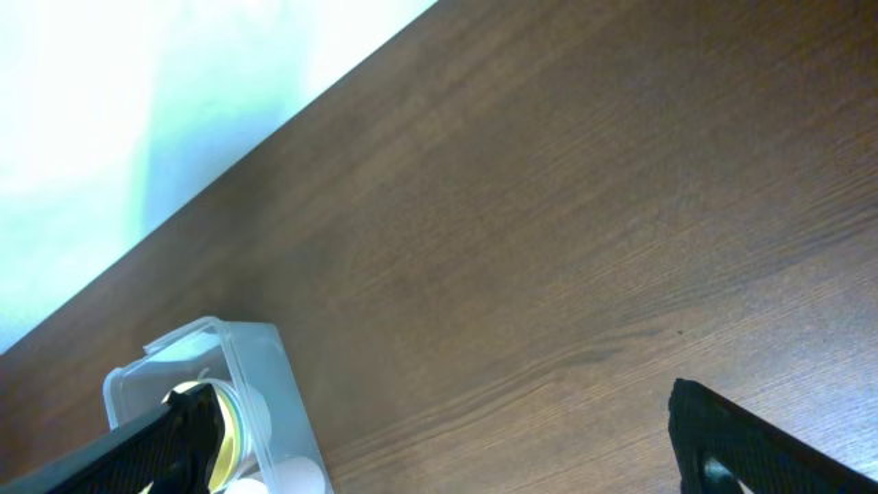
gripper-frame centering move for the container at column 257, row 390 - 0.18 meters left, 0.24 meters down
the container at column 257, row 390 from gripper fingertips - 0.40 meters
